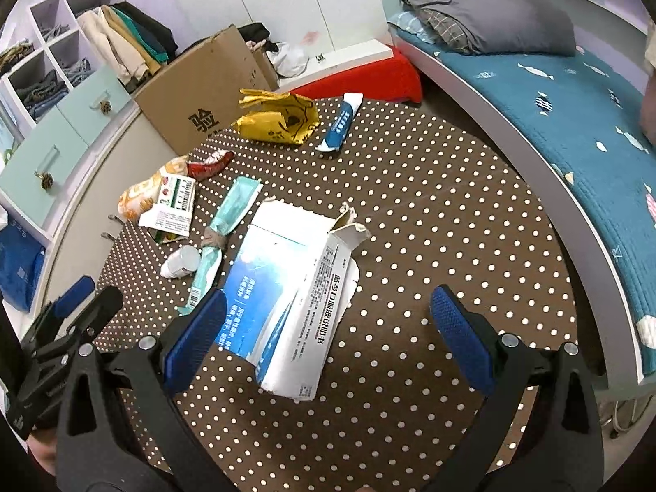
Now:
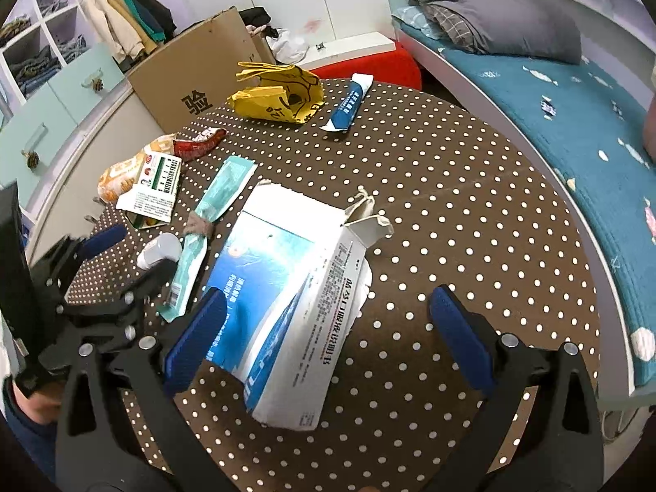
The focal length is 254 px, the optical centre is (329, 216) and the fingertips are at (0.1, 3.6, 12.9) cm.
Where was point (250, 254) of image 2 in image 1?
[259, 259]
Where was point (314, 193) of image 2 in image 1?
[311, 206]
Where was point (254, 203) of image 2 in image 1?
[260, 217]
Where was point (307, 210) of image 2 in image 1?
[305, 221]
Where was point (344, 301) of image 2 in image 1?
[333, 293]
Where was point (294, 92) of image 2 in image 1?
[292, 114]
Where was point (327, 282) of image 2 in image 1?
[317, 277]
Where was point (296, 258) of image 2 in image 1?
[296, 260]
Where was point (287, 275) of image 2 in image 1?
[289, 274]
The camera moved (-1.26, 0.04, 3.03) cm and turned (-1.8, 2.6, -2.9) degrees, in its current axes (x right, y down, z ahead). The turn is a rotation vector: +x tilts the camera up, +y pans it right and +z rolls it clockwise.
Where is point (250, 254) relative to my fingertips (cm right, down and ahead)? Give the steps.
In image 1: (259, 259)
Lens distortion: small
Without the rotation = (259, 259) rotated by (1.8, -2.6, 2.9) degrees = (245, 247)
Shift in y = 247 - 254 = -7 px, too small to triangulate
Depth by eye ≈ 13.8 cm
Right of the camera ≈ -4.5 cm
Down from the camera ≈ 2.1 cm
From the fingertips = (right, down, depth) - fingertips = (-4.5, 2.1, 13.8) - (0.1, 3.6, 12.9) = (-4.6, -1.5, 0.9) cm
Between the fingers? maybe
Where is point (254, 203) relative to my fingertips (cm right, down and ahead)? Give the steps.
In image 1: (260, 217)
Lens distortion: small
Without the rotation = (260, 217) rotated by (1.8, -2.6, 2.9) degrees = (248, 205)
Shift in x = 248 - 254 = -6 px, too small to triangulate
Depth by eye ≈ 14.7 cm
Right of the camera ≈ -4.5 cm
Down from the camera ≈ -0.8 cm
From the fingertips = (right, down, depth) - fingertips = (-4.5, -0.8, 14.7) - (0.1, 3.6, 12.9) = (-4.6, -4.4, 1.8) cm
Between the fingers? no
